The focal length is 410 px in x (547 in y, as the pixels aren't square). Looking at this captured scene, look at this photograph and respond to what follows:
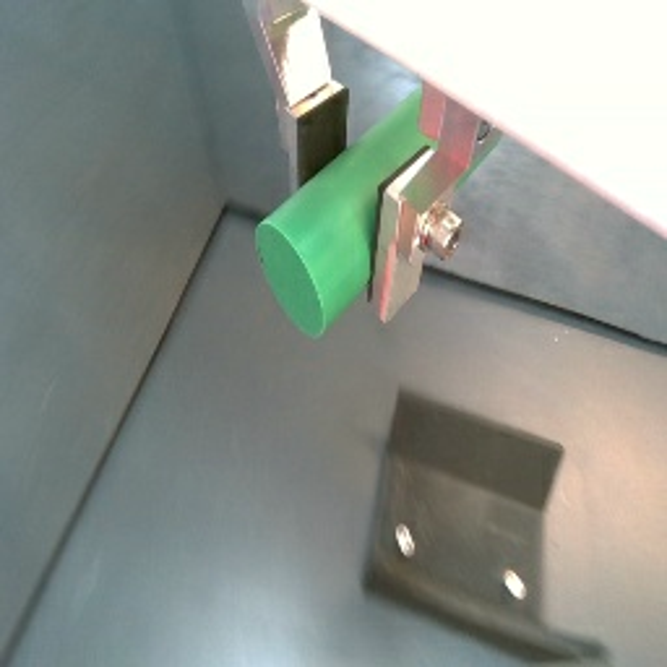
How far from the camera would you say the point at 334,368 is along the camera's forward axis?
1.151ft

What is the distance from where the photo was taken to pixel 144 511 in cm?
29.8

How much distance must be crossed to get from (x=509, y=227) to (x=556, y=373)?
0.105 meters

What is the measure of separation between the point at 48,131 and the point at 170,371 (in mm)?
163

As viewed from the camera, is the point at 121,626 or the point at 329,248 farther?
the point at 121,626

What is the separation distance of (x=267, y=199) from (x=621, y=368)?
0.347m

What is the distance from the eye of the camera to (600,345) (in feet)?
1.200

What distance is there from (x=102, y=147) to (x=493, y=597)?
389mm

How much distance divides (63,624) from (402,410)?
0.834 feet

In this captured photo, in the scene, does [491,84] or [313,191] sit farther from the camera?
[313,191]

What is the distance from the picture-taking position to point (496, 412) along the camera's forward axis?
1.102ft

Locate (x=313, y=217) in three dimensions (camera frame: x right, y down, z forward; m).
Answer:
(-0.004, -0.028, 0.129)

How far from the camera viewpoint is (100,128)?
329mm

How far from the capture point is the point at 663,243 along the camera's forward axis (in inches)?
13.68

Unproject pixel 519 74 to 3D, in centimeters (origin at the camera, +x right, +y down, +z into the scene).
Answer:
(3.1, -3.1, 6.5)

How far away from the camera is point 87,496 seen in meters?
0.301

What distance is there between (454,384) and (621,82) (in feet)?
0.996

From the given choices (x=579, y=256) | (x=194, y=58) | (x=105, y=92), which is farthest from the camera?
(x=194, y=58)

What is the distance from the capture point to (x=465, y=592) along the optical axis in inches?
10.74

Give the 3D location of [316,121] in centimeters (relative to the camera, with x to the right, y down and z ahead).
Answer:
(-0.3, -5.5, 13.9)

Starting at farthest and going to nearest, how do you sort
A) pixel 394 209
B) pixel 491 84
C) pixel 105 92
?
pixel 105 92
pixel 394 209
pixel 491 84

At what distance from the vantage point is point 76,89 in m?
0.319

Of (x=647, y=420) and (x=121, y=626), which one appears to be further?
(x=647, y=420)
